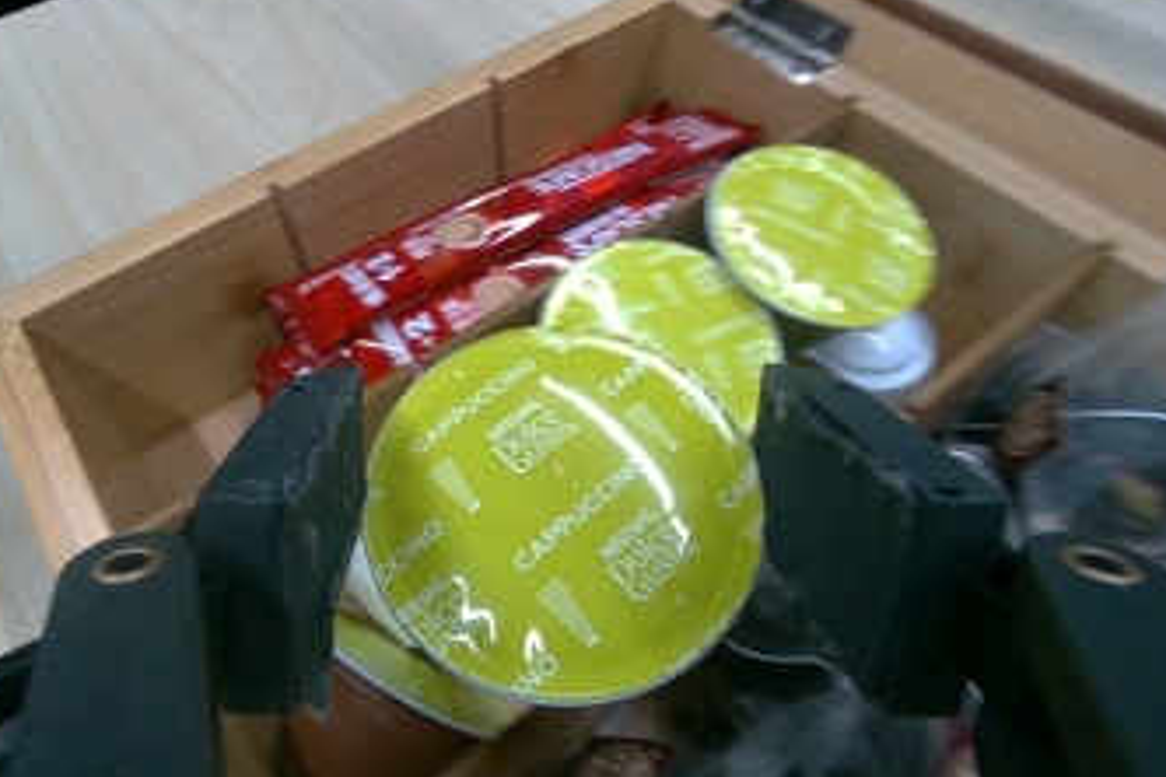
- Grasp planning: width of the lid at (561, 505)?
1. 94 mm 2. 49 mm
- 2. 49 mm
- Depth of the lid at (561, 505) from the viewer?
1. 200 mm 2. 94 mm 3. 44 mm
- 2. 94 mm
